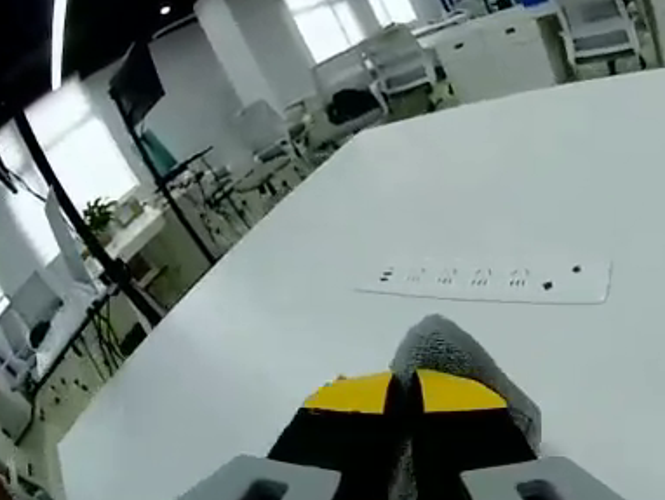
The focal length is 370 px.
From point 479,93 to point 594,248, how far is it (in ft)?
8.050

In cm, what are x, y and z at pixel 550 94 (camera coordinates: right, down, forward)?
(45.4, -32.4, 63.2)

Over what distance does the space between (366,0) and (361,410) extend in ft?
22.884

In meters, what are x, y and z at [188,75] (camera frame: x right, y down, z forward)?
(-2.068, -2.294, 4.432)

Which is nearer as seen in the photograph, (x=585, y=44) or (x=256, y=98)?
(x=585, y=44)

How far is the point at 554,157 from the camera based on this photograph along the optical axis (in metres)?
0.455

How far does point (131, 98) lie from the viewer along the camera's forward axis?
5.343 feet

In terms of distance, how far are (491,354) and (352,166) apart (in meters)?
0.659

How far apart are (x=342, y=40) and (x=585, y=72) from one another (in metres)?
4.280

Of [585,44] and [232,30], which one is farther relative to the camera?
[232,30]

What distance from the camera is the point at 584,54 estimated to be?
1.668 meters

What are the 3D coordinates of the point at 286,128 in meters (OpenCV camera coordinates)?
(-0.461, -1.144, 3.385)

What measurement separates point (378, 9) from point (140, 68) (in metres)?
5.252

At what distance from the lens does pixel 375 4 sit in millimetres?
5342

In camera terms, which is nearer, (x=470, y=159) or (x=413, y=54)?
(x=470, y=159)

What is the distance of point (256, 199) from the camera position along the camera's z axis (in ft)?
11.187

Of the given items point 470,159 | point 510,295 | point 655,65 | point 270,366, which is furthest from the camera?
point 655,65

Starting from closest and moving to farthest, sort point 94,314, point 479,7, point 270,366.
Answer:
1. point 270,366
2. point 94,314
3. point 479,7

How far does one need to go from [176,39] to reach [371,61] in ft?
11.034

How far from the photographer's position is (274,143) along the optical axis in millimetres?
3409

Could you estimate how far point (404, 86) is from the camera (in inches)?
101.79

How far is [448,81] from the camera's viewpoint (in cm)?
244.8

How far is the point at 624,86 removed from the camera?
1.636ft
